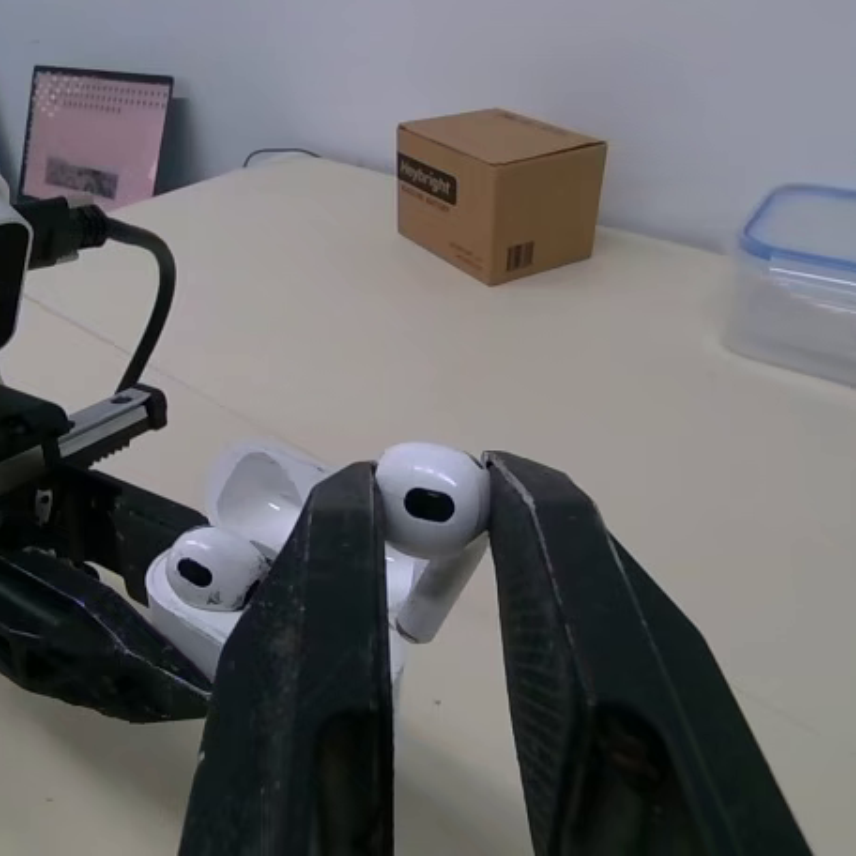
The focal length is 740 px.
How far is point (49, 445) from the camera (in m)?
0.181
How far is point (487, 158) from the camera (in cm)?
52.1
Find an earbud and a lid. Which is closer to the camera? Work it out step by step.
Earbud: pixel (216, 569), depth ≈ 13.3 cm
Lid: pixel (496, 137), depth ≈ 56.3 cm
Depths: 13.3 < 56.3
Closer to the camera: earbud
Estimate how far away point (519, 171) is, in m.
0.521
